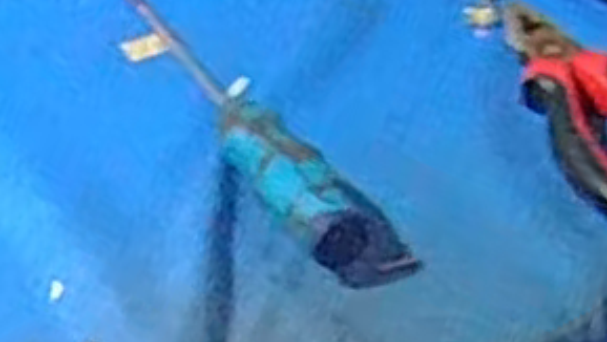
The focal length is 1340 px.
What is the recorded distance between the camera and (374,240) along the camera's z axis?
1.714 ft

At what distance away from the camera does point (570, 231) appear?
0.52 m

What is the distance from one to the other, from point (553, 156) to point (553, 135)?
0.044 feet

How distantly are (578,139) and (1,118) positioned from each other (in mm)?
261

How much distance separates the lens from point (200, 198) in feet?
1.81

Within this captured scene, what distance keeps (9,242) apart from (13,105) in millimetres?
97

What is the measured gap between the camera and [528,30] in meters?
0.61

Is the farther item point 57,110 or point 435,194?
point 57,110

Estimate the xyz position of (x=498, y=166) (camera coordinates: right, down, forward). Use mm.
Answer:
(80, -2, 550)

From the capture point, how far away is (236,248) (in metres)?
0.53

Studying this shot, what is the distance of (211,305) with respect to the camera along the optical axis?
50.2cm

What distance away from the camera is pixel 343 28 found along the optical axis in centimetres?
63.9

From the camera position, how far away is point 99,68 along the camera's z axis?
2.108 ft

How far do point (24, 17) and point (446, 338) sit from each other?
1.006 ft

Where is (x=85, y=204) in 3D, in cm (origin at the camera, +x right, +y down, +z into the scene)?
(-9.3, 1.4, 56.5)

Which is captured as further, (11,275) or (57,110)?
(57,110)

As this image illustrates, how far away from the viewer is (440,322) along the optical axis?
1.630 ft

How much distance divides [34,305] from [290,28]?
0.20 meters

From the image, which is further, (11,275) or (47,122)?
(47,122)

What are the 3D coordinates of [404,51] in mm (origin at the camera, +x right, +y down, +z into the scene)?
(47, -56, 626)

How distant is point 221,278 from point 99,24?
0.20 meters
